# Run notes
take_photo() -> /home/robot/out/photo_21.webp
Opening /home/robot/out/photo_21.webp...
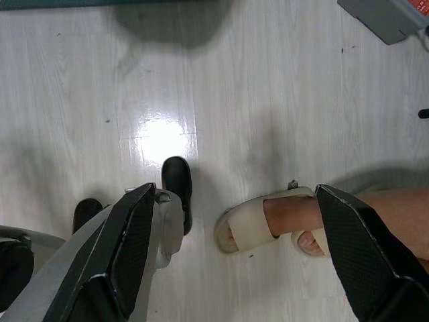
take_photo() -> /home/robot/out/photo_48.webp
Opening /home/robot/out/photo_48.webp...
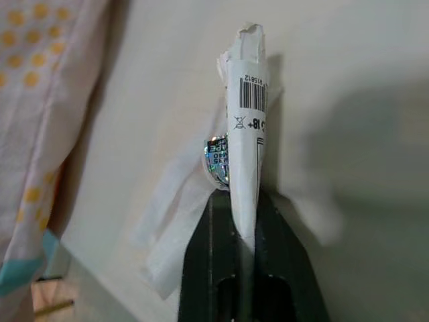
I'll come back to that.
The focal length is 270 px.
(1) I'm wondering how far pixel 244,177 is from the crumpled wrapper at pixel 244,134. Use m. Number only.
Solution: 0.013
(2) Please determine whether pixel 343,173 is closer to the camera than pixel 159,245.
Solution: Yes
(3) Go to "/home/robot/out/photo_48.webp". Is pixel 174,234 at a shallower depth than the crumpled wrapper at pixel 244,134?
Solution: No
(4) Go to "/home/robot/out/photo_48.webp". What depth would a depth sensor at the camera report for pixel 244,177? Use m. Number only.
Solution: 0.076
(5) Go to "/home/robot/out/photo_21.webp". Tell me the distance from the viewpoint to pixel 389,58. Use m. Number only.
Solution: 0.672
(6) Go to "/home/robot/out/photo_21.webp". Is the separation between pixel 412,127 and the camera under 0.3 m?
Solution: No
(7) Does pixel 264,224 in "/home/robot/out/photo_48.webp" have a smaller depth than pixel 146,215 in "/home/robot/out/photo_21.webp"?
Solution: Yes
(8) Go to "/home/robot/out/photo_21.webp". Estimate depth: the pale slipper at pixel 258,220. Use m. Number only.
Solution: 0.631
